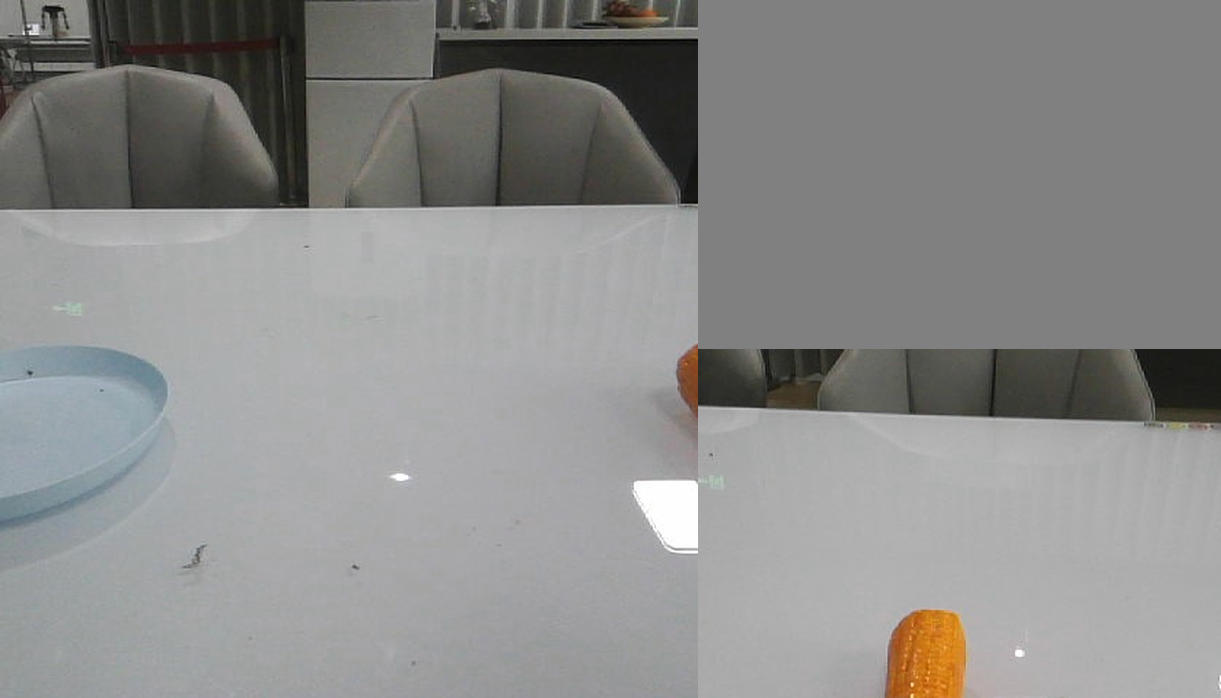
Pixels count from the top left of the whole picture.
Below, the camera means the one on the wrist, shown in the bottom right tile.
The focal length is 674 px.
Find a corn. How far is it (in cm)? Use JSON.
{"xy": [926, 660], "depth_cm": 34.7}
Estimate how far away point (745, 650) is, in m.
0.42
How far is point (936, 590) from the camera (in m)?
0.49
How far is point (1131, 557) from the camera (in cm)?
54.6
